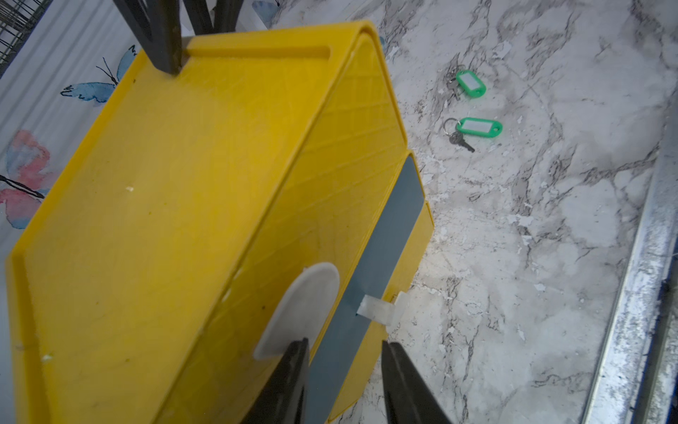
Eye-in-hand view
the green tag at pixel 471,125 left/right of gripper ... Right
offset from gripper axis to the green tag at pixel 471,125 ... 6.0 inches to the right and 2.0 inches up
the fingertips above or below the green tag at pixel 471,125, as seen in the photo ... Below
